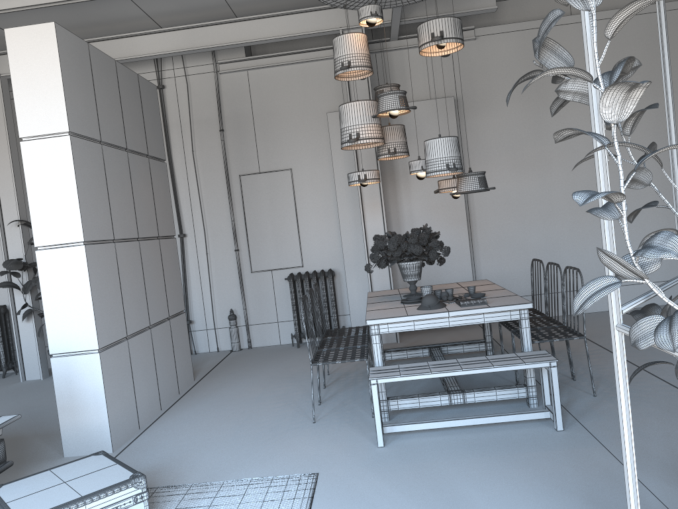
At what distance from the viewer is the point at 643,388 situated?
14.9 feet

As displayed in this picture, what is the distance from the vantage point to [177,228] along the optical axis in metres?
8.03

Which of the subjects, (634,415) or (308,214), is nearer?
(634,415)

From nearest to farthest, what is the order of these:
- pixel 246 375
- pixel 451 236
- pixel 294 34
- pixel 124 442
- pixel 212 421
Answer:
pixel 124 442, pixel 212 421, pixel 246 375, pixel 294 34, pixel 451 236

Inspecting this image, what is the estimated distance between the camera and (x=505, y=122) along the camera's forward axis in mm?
7692

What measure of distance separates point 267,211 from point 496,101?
11.0 feet

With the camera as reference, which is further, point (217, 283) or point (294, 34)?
point (217, 283)

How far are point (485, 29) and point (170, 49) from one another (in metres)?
4.03

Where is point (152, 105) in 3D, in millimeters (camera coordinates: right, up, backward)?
(-1954, 1559, -6157)

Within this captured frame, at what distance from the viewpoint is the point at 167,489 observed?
3.68 meters

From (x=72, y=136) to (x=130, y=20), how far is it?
11.6ft

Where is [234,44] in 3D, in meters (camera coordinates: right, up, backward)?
(-1.28, 2.56, -7.16)

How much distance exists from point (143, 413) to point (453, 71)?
5600 mm

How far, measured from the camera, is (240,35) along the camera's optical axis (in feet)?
23.6

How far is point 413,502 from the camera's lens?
3147 millimetres

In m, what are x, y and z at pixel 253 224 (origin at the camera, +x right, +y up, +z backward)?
(-1.16, 0.41, -7.95)

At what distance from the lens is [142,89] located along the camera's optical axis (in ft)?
19.4

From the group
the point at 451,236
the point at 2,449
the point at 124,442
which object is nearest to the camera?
the point at 2,449

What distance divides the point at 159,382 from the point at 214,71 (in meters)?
4.30

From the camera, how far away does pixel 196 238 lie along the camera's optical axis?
8022 mm

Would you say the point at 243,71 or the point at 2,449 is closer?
the point at 2,449

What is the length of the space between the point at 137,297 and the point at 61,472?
82.7 inches

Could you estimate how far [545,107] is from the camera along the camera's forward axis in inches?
301
